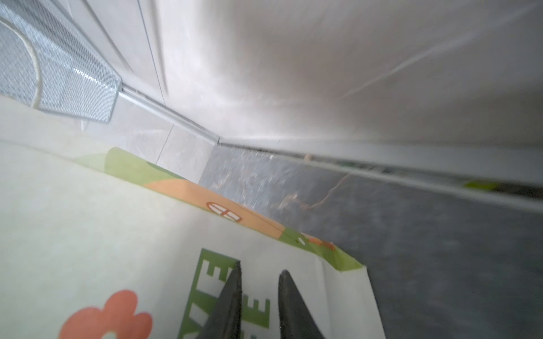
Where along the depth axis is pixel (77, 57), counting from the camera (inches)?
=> about 14.9 inches
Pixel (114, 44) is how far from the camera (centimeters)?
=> about 30.5 centimeters
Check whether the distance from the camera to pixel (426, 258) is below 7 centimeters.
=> nope
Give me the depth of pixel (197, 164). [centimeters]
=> about 85.7 centimeters
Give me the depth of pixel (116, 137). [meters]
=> about 0.728 meters
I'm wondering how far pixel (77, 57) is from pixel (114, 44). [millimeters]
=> about 149 millimeters
